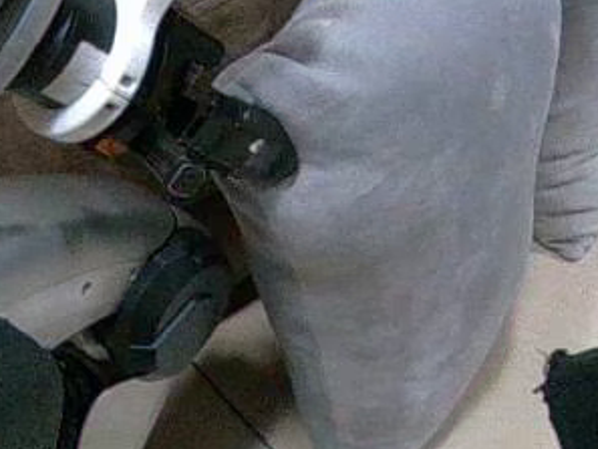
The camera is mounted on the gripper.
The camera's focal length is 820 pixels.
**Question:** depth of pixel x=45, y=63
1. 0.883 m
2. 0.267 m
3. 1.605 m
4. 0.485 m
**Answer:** 2.

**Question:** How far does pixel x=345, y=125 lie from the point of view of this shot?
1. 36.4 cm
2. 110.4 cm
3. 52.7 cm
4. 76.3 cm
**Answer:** 1.

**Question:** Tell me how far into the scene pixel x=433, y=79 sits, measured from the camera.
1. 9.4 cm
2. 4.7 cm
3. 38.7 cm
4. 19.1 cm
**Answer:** 3.

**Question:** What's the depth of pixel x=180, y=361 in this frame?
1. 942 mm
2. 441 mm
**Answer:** 2.

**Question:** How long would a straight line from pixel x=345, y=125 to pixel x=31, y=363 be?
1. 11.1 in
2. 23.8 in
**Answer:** 1.

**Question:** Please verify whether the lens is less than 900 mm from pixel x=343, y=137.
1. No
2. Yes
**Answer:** 2.

